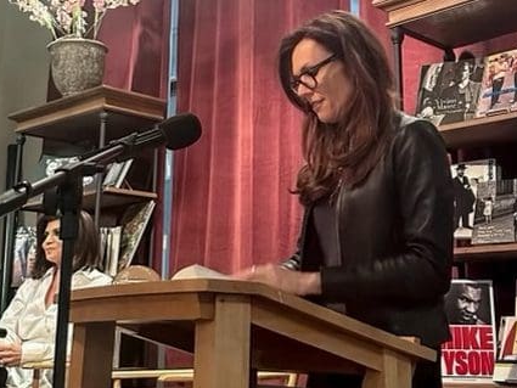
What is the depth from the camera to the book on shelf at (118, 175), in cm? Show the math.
Opposite edges: (103, 185), (133, 159)
Physical size across the view ≈ 16.7 cm
Apparent size = √((133 − 103)² + (185 − 159)²) = 40 px
Focal length ≈ 800 px
Depth = focal length × physical size / apparent size = 800 × 16.7 / 40 = 334.0 cm
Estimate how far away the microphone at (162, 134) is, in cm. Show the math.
Opposite edges: (130, 148), (198, 117)
Physical size across the view ≈ 12.8 cm
Apparent size = √((198 − 130)² + (148 − 117)²) = 75 px
Depth = focal length × physical size / apparent size = 800 × 12.8 / 75 = 136.5 cm
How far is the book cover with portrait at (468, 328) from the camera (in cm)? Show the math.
Opposite edges: (471, 279), (468, 377)
Physical size across the view ≈ 26.6 cm
Apparent size = √((471 − 468)² + (377 − 279)²) = 98 px
Depth = focal length × physical size / apparent size = 800 × 26.6 / 98 = 217.1 cm
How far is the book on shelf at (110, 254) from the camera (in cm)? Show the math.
Opposite edges: (110, 227), (110, 275)
Physical size across the view ≈ 20.2 cm
Apparent size = 275 − 227 = 48 px
Depth = focal length × physical size / apparent size = 800 × 20.2 / 48 = 336.7 cm
